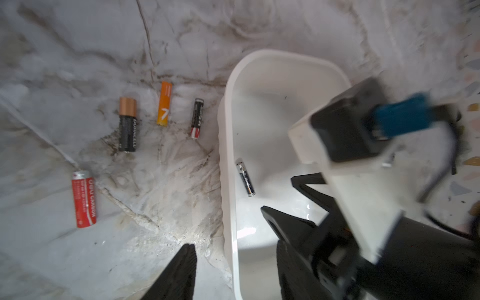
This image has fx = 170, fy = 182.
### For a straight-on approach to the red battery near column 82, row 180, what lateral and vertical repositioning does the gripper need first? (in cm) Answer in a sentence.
The planar move that aligns the end effector with the red battery near column 82, row 180 is 13.3 cm left and 0.5 cm up.

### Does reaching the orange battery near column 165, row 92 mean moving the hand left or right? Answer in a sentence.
The orange battery near column 165, row 92 lies to the gripper's left.

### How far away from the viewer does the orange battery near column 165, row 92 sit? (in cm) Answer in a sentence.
The camera depth at the orange battery near column 165, row 92 is 16.7 cm.

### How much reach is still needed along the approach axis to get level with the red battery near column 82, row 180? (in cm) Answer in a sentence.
Projected onto the approach axis, the distance from the fingertips to the red battery near column 82, row 180 comes to 5.9 cm.

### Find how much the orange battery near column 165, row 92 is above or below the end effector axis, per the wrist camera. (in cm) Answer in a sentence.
Viewed through the wrist-mounted camera, the orange battery near column 165, row 92 is displaced vertically from the gripper's boresight by 6.6 cm up.

